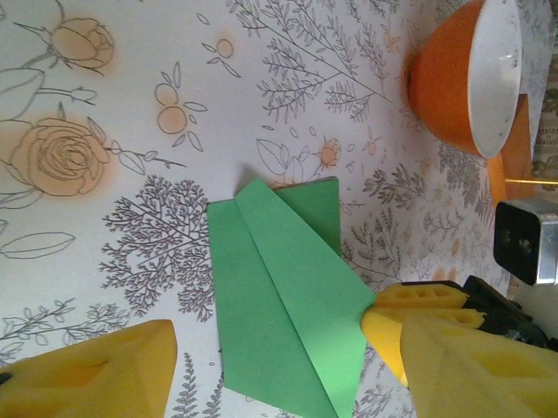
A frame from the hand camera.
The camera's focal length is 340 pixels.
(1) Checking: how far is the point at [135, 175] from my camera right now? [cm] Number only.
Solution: 13.3
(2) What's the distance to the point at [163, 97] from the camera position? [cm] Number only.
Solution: 13.6
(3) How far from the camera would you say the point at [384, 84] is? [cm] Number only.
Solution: 24.4
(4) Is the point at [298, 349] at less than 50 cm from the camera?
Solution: Yes
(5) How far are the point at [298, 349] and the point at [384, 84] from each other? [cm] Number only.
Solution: 19.1
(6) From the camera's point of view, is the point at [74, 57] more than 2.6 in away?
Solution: Yes
